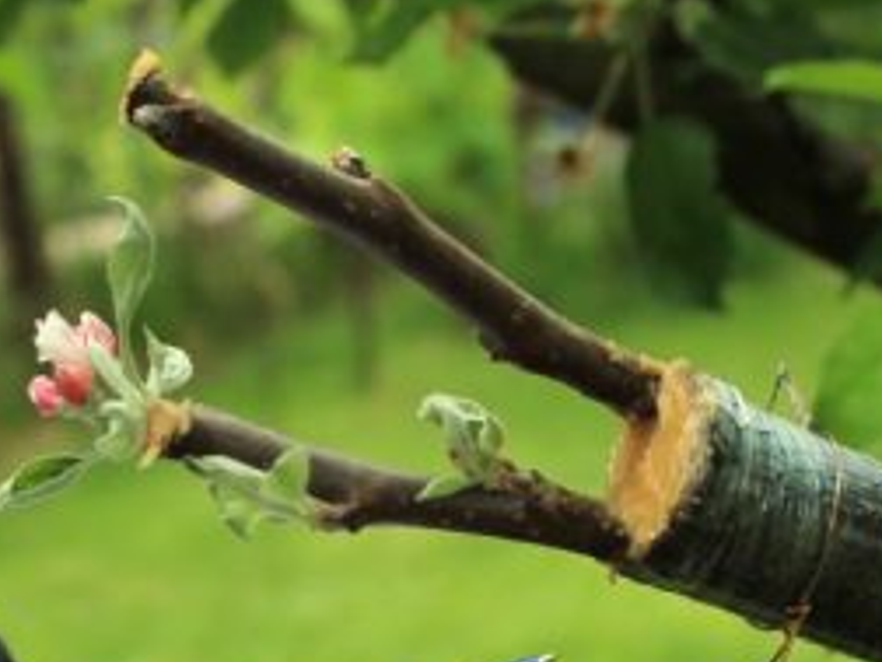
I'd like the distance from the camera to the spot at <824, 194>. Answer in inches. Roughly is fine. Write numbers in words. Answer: thirty-eight inches
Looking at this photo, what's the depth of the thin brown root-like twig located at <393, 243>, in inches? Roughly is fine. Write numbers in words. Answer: twenty-one inches
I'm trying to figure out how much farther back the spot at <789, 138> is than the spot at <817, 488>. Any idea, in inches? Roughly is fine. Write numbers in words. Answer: fifteen inches
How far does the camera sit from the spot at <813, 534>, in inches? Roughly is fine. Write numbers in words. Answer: twenty-three inches
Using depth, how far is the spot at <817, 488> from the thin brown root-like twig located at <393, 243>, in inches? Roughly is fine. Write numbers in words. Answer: four inches
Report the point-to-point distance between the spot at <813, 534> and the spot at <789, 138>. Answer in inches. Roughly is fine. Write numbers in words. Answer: sixteen inches
